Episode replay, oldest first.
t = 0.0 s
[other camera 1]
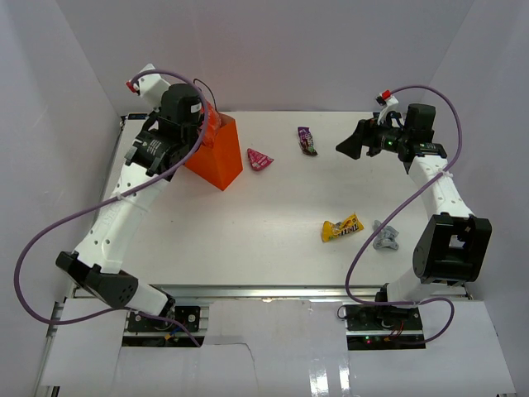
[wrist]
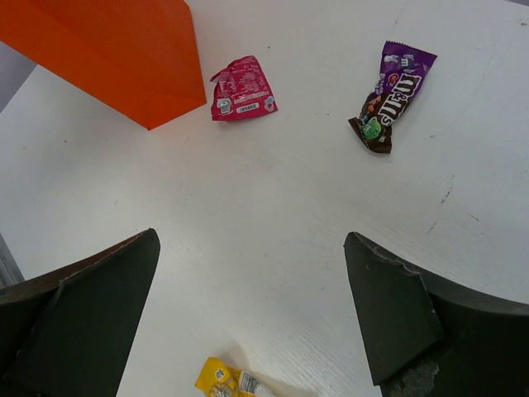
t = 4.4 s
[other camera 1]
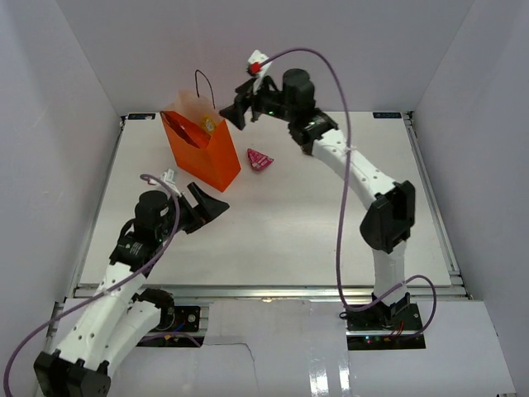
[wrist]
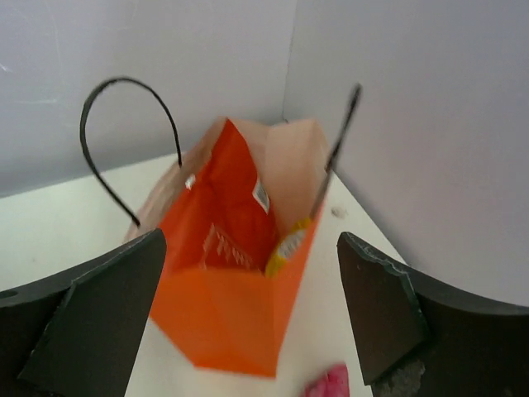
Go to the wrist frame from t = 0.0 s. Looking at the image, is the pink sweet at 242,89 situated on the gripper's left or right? For alignment with the pink sweet at 242,89, the direction of travel is left.
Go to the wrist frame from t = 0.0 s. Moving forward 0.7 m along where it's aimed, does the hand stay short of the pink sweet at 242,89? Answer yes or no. No.
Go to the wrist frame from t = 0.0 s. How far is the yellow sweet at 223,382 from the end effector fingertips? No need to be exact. The yellow sweet at 223,382 is located 0.25 m from the end effector's fingertips.
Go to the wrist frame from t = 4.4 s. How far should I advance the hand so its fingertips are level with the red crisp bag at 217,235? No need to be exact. Along the gripper's pointing direction, the red crisp bag at 217,235 lies ahead of the fingertips by 0.08 m.
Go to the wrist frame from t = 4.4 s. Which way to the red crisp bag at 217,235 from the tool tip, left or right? To line up with the red crisp bag at 217,235, the gripper must shift left.
